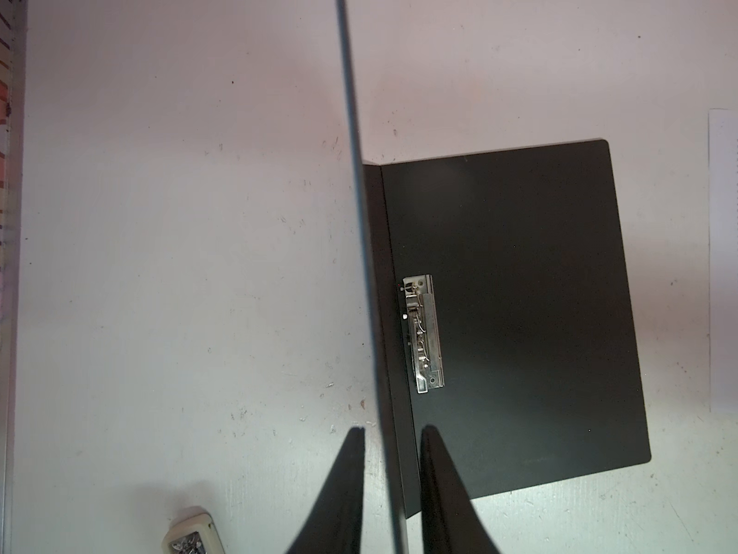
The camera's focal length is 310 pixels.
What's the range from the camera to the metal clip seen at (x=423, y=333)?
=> 293 millimetres
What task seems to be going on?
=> Opening or closing a black folder
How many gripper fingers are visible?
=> Two gripper fingers are visible.
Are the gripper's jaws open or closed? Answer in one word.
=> Open
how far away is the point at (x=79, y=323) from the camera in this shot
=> 289 millimetres
